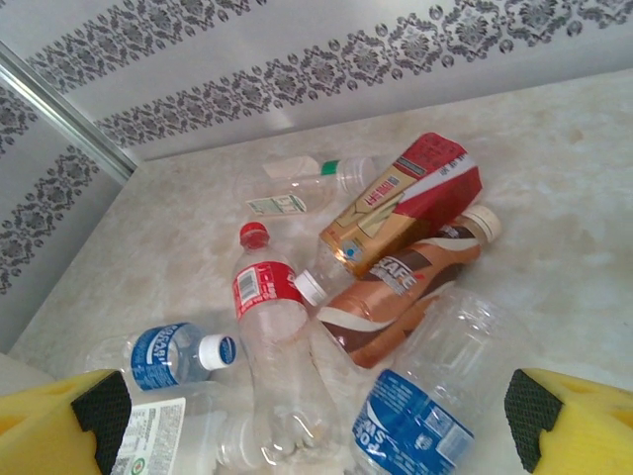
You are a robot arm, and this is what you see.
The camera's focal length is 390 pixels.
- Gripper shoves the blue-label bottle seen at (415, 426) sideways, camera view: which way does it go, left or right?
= right
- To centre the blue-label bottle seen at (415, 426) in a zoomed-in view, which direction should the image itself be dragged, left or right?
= left
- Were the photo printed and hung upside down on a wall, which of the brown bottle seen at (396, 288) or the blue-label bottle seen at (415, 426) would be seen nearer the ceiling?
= the blue-label bottle
